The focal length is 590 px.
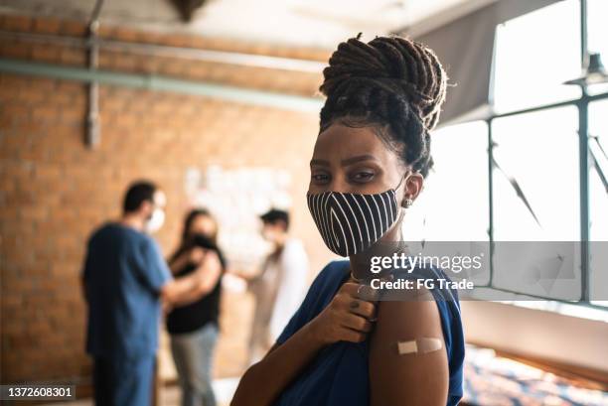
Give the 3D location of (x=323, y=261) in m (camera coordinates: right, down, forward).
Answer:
(0.05, 0.16, 1.64)

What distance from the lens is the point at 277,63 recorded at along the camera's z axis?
5.06 m

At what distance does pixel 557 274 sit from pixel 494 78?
0.37 metres

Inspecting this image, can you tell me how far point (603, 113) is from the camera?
41.3 inches

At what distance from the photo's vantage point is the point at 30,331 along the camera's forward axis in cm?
430

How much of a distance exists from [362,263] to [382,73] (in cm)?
29

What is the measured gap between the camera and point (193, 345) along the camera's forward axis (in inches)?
128

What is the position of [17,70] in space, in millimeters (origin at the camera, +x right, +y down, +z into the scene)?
(-1990, -918, 4082)

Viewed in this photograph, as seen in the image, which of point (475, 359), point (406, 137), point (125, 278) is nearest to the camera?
point (406, 137)

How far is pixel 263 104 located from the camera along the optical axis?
4996 mm

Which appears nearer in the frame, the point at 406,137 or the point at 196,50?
the point at 406,137

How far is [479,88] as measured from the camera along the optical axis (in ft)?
3.50

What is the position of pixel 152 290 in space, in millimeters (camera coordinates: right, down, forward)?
(-799, 461, 3102)

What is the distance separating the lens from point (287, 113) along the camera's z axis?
5.28 meters

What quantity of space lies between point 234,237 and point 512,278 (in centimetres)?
424

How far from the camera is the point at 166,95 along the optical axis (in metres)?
4.78

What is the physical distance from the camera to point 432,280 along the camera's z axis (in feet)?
2.66

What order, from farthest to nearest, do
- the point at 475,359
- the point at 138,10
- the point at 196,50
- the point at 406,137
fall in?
the point at 196,50 > the point at 138,10 > the point at 475,359 > the point at 406,137

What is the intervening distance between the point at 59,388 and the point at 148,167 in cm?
346

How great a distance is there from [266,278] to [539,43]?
2.96 metres

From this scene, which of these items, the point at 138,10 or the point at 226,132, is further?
the point at 226,132

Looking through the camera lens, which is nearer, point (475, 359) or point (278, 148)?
point (475, 359)

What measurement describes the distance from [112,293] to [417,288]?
2541mm
